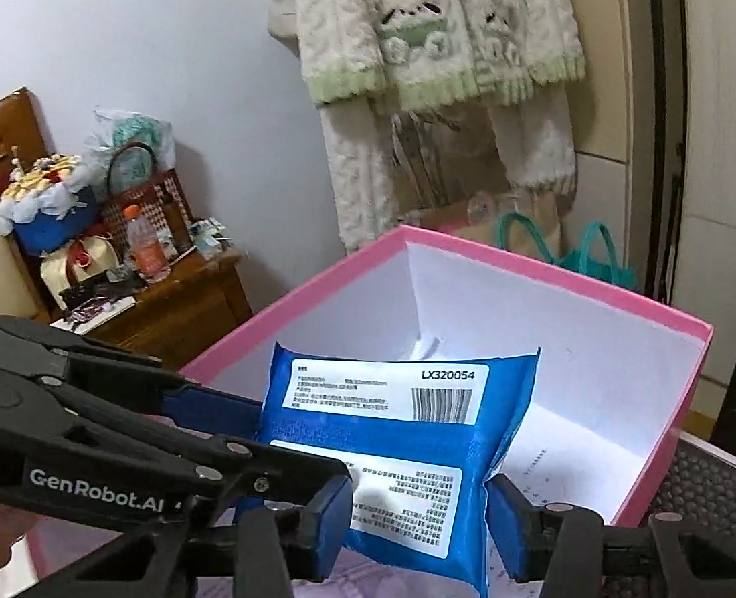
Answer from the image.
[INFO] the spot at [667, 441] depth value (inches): 7
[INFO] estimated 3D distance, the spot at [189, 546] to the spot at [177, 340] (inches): 41
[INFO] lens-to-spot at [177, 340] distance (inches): 41
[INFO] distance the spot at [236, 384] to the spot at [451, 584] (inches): 6
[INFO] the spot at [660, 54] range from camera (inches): 21
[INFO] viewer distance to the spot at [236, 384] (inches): 11
